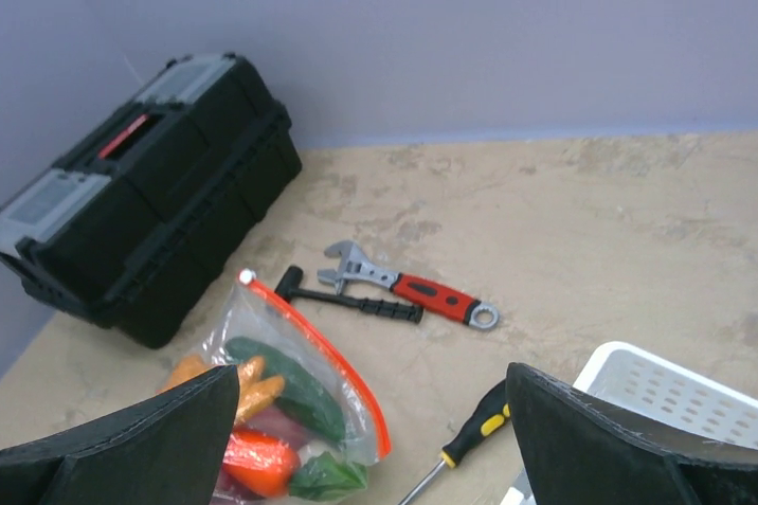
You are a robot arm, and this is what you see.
The food at column 259, row 457 lies roughly 26.2 cm from the fingertips.
Only counting the approach direction, the green cucumber at column 306, row 401 is forward of the fingertip plane by 13.2 cm.
In this image, the green cucumber at column 306, row 401 sits on the gripper's left.
The orange-red zipper sits 29.3 cm from the gripper's fingertips.
